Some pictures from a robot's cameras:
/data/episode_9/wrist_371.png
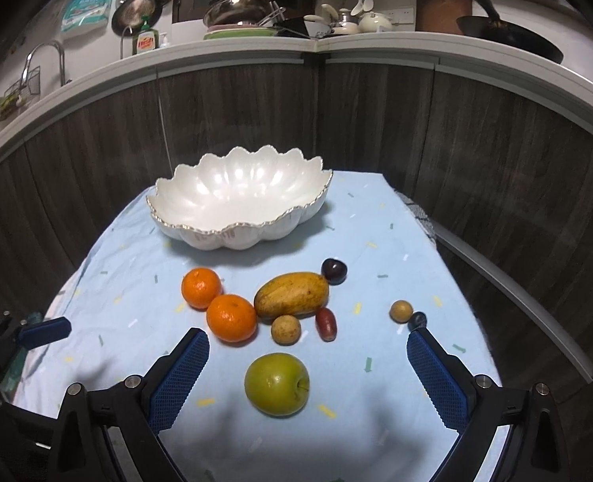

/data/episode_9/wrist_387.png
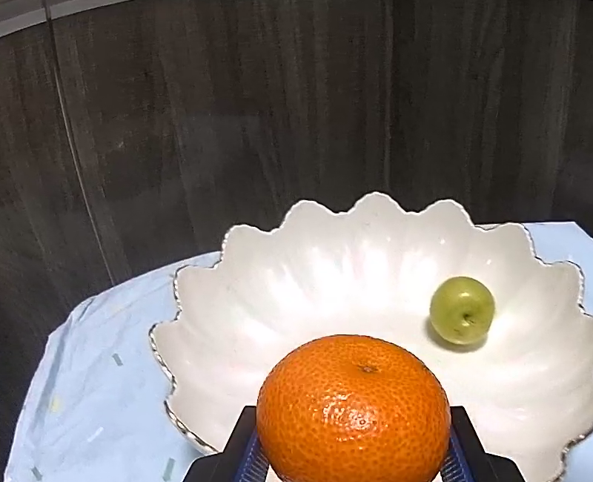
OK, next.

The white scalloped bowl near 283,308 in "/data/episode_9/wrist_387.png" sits 351mm from the camera.
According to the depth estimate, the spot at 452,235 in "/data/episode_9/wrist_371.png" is 425mm from the camera.
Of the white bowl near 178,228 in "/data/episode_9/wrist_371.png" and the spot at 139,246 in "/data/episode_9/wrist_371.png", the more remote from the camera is the spot at 139,246 in "/data/episode_9/wrist_371.png".
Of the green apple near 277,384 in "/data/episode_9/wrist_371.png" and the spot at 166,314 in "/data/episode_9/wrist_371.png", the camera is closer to the green apple near 277,384 in "/data/episode_9/wrist_371.png".
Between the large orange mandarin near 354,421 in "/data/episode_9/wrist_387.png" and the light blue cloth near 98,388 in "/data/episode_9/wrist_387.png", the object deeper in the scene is the light blue cloth.
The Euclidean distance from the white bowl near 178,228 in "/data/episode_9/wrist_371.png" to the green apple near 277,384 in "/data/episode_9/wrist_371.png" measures 192mm.
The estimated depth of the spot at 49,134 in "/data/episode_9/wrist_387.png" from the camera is 376mm.
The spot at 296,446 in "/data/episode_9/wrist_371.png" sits 132mm from the camera.
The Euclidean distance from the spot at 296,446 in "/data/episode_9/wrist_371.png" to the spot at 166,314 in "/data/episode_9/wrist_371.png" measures 188mm.
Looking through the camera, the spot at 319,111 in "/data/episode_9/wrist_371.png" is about 666mm away.
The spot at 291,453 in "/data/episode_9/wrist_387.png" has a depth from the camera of 87mm.
